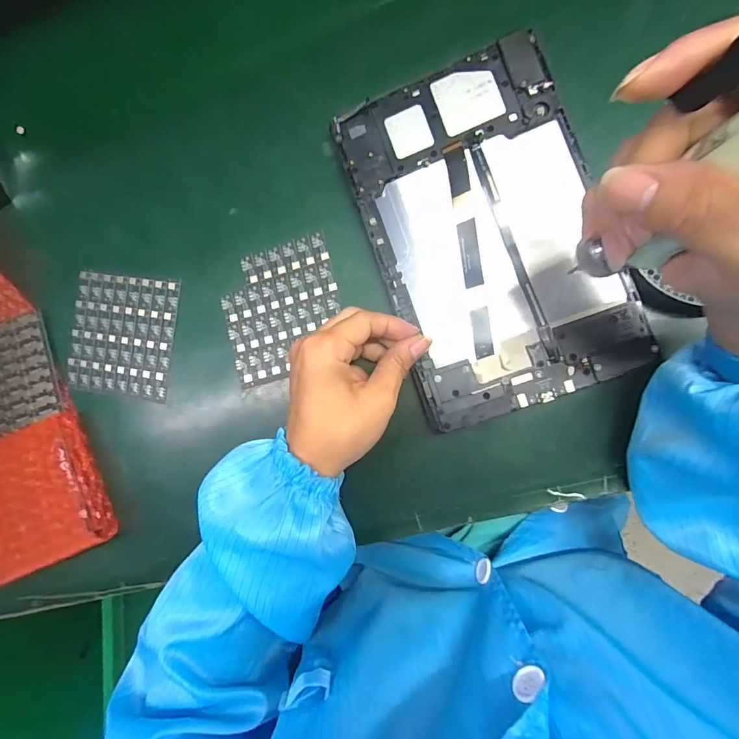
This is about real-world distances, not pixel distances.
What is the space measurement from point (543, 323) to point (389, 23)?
0.860 ft

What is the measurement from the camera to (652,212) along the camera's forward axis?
0.140m

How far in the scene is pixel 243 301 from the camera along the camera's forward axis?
1.082 ft

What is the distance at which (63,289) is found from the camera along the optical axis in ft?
1.189

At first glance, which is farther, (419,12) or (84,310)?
(84,310)

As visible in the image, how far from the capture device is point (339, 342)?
244mm

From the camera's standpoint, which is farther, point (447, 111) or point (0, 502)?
point (0, 502)

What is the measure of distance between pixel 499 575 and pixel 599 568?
8.2 centimetres

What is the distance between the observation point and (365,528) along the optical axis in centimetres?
31.1

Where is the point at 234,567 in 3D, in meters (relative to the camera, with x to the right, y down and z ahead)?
(-0.079, 0.117, 0.243)

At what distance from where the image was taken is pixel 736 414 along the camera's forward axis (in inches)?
7.40

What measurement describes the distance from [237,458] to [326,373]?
88mm

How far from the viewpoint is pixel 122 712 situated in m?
0.265

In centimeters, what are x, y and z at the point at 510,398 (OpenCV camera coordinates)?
(9.6, 2.0, 28.1)

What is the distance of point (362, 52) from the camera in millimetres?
325

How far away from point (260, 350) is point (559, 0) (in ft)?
1.027

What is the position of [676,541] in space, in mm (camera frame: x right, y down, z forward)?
(201, 112, 270)

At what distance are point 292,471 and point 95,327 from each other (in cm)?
23.5

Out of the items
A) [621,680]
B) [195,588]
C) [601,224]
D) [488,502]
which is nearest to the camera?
[601,224]

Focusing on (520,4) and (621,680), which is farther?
(520,4)

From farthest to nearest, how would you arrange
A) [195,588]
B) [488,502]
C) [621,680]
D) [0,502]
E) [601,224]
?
1. [0,502]
2. [488,502]
3. [195,588]
4. [621,680]
5. [601,224]

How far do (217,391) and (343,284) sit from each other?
0.440 metres

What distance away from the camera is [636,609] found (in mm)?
284
